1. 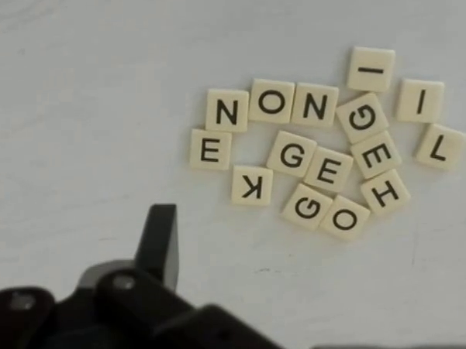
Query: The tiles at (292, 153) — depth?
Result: Maybe 26.2 centimeters.
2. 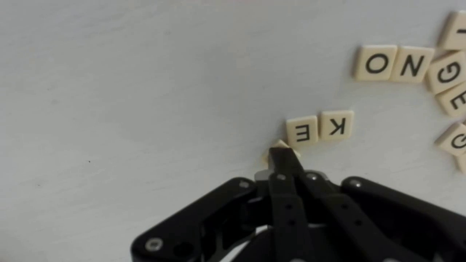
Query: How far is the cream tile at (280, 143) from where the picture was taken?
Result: It's 17.2 centimeters away.
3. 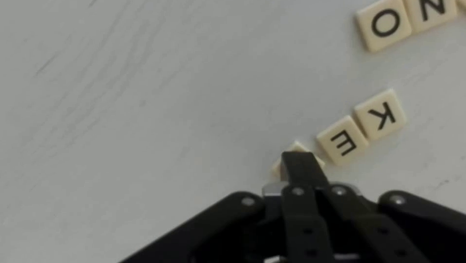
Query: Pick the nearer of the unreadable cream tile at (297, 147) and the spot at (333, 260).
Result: The spot at (333, 260) is closest.
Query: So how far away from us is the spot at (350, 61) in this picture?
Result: Somewhere near 16.0 centimeters.
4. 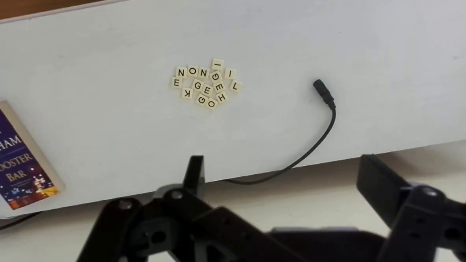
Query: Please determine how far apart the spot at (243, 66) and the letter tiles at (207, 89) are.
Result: About 7.8 centimeters, straight-line.
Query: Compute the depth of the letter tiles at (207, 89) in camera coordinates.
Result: It's 52.3 centimeters away.
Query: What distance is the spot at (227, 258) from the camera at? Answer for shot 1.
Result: The depth is 28.6 centimeters.
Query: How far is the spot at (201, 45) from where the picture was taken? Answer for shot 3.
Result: 15.8 centimeters, roughly.
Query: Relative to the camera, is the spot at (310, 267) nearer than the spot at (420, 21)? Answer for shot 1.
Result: No
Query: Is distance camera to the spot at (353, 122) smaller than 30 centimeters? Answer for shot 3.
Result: Yes
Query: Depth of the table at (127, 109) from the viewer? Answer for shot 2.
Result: 16.1 centimeters, roughly.
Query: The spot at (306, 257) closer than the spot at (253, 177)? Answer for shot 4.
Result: Yes
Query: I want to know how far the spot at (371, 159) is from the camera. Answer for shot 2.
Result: Somewhere near 18.1 centimeters.
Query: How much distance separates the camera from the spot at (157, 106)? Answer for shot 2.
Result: 16.0 centimeters or so.
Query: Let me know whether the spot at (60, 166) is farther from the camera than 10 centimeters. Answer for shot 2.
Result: Yes
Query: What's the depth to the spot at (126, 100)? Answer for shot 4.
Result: Somewhere near 52.5 centimeters.
